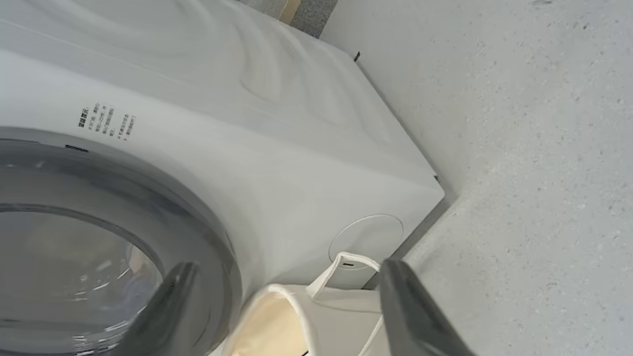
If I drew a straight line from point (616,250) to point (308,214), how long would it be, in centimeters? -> 32.7 centimeters
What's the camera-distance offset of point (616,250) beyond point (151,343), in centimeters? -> 36.5 centimeters
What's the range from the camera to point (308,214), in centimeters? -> 56.1 centimeters
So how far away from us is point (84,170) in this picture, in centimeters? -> 38.3 centimeters
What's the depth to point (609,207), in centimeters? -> 46.1 centimeters
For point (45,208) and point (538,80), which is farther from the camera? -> Point (538,80)
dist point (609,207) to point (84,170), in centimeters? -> 50.9 centimeters
